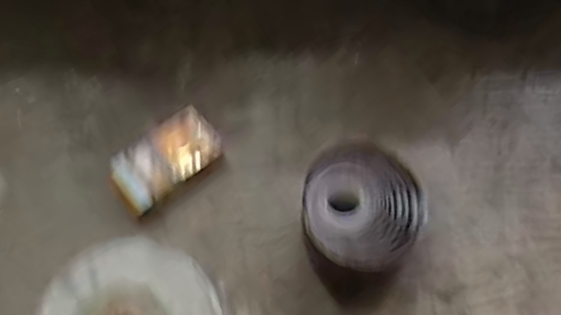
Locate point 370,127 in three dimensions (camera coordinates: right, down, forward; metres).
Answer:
(0.092, -0.031, 0.612)

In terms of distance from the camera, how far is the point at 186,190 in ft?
1.919

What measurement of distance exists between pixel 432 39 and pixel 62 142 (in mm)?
402

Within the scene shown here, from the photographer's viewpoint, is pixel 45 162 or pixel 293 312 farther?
pixel 45 162

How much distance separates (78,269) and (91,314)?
44 mm

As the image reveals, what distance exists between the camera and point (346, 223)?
510mm

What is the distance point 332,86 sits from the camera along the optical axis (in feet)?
2.070

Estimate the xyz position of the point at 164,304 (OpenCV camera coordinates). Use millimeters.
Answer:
(-98, 124, 500)

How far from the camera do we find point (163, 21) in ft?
2.206

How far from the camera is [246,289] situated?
549mm

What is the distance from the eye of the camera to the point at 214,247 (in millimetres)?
565

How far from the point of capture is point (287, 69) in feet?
2.122

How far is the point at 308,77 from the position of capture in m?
0.640

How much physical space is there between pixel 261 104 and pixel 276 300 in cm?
20.5

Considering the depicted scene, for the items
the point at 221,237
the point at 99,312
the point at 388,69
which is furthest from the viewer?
the point at 388,69

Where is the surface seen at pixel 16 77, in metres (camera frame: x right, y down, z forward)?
(-0.293, -0.089, 0.660)

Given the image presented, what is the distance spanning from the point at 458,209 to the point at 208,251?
0.243m

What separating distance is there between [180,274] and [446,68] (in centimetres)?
34.5

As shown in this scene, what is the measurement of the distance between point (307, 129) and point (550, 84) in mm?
267

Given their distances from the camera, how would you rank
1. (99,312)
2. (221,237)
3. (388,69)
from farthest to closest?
(388,69) → (221,237) → (99,312)

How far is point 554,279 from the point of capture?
0.552 m

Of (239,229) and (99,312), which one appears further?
(239,229)

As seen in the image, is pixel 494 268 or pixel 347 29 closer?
pixel 494 268
